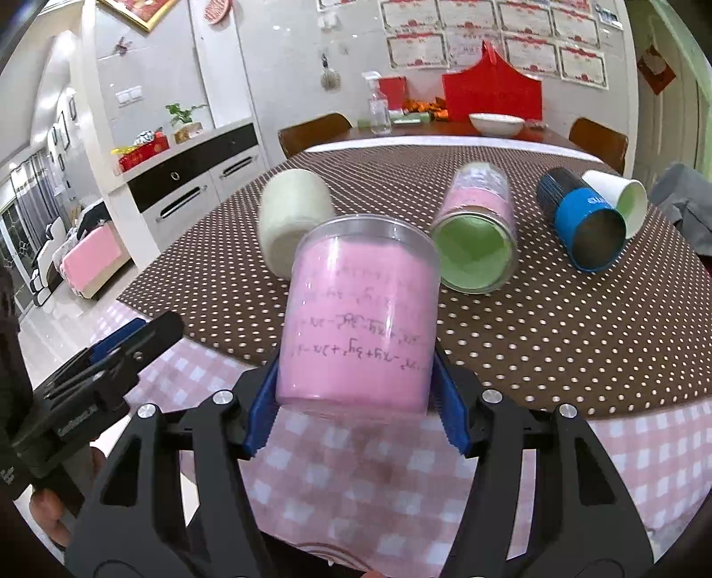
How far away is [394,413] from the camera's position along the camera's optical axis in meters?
0.08

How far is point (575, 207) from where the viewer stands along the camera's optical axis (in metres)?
0.18

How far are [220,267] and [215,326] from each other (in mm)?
99

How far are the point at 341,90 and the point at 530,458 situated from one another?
1.48 meters

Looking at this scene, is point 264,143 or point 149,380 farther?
point 264,143

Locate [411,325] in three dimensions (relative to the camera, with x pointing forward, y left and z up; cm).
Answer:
(9.2, -1.9, -1.7)

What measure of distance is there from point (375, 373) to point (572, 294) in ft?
0.64

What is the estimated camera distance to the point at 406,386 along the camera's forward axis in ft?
0.28

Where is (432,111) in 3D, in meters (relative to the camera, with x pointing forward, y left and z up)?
(0.979, -0.318, 0.690)

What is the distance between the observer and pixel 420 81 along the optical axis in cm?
101.6

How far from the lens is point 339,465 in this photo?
118mm

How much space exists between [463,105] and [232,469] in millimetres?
1204

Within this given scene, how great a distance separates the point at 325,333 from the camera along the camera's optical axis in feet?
0.28

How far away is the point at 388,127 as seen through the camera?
0.80m

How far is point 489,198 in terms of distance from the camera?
0.18 metres

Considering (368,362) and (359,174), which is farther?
(359,174)

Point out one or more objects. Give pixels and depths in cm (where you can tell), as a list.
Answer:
- brown dotted cloth (555, 333): 15.2 cm
- cream cup (293, 209): 21.6 cm
- white paper cup (617, 198)
- bowl (495, 122): 58.0 cm
- pink-and-green cup (475, 231): 18.0 cm
- blue-and-black cup (577, 218): 17.1 cm

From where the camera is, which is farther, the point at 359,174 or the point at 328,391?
the point at 359,174
